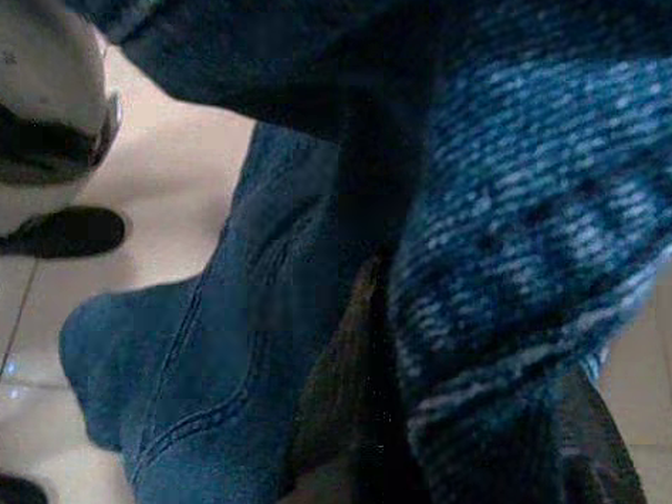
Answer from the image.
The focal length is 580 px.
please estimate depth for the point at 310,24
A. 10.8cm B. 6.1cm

B. 6.1cm

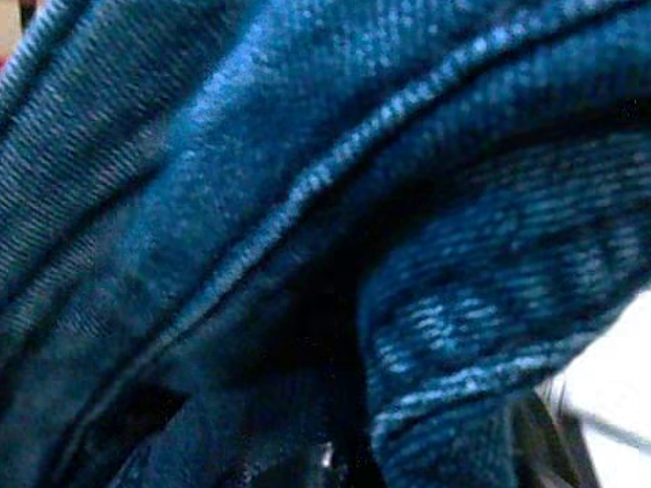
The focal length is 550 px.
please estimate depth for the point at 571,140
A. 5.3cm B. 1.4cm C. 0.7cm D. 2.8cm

A. 5.3cm

